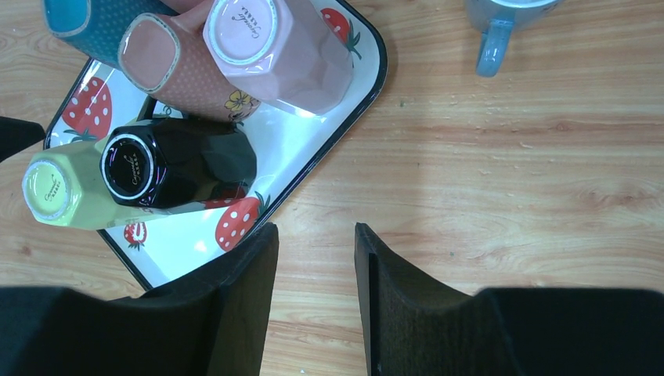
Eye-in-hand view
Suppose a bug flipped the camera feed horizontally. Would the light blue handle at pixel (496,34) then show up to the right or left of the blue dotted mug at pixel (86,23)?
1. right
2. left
2. left
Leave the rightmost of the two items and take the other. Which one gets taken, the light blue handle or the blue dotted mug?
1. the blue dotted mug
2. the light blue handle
1. the blue dotted mug
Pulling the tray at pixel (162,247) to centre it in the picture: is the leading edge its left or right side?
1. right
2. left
1. right
